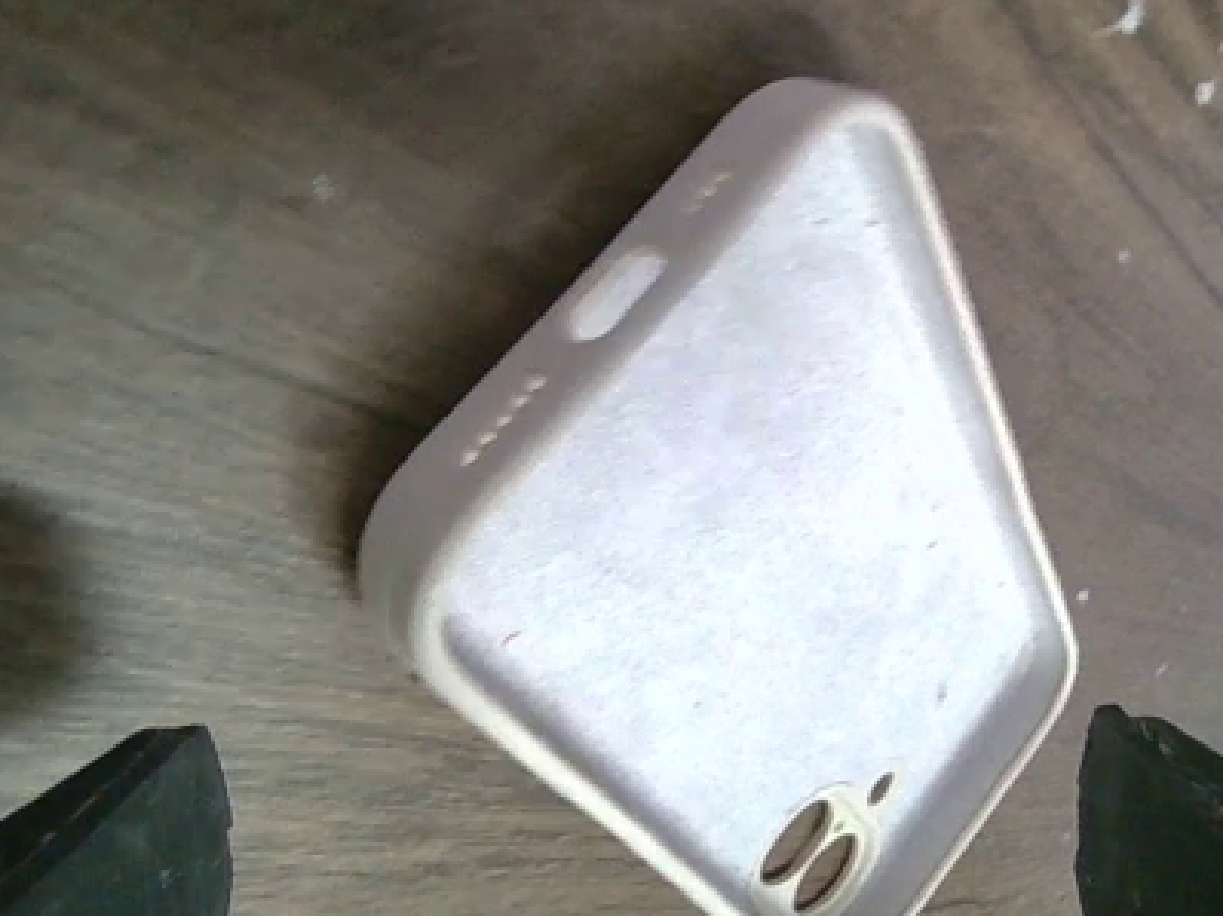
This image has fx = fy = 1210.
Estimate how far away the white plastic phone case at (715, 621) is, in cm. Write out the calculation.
True size ≈ 7.7 cm
Opposite edges: (570, 801), (968, 308)
Size in the image = √((968 - 570)² + (801 - 308)²) = 634 px
Distance from the camera = focal length × true size / size in the image = 1210 × 7.7 / 634 = 14.7 cm
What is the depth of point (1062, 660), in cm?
21.7
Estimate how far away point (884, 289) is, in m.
0.151
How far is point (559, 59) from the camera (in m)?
0.111
